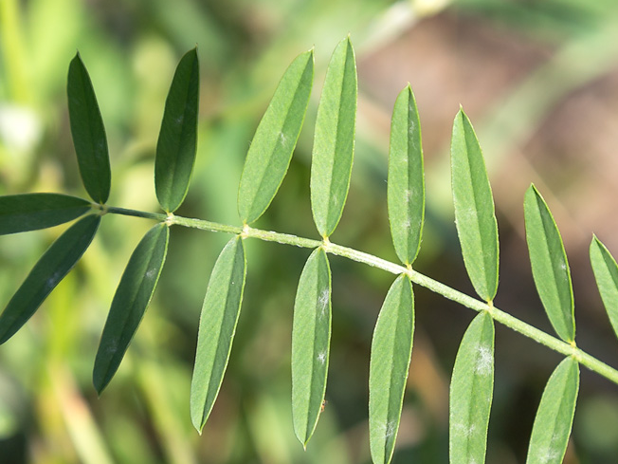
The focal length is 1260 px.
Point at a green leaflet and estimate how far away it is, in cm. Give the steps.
Pixel: (333, 139)
Endpoints: (324, 235), (347, 37)
Span in pixels = sqrt((347 - 324)^2 + (235 - 37)^2) = 199 px
True span: about 2.2 cm
Distance = focal length * true span / span in pixels = 1260 * 2.2 / 199 = 13.9 cm
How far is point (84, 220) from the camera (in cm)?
13.8
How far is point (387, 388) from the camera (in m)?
0.137
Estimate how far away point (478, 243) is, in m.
0.141
